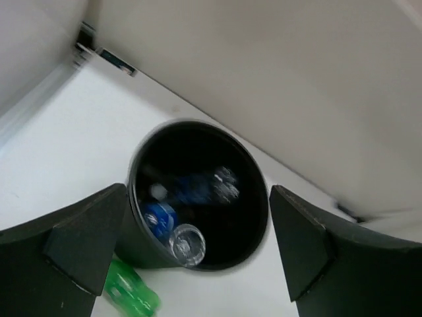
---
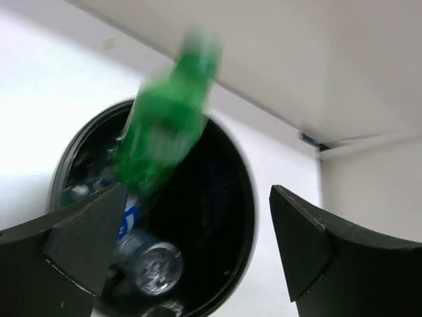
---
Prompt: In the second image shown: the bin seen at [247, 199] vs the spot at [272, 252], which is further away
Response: The spot at [272, 252]

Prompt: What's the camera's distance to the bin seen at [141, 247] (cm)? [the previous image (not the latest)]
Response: ~36.0 centimeters

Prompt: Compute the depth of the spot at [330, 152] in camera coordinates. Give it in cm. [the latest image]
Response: ~102.4 centimeters

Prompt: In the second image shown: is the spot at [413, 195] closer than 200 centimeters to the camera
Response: Yes

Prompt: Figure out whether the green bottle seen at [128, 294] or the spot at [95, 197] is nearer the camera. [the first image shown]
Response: The spot at [95, 197]

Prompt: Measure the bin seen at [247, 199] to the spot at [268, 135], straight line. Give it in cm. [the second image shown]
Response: ~54.1 centimeters

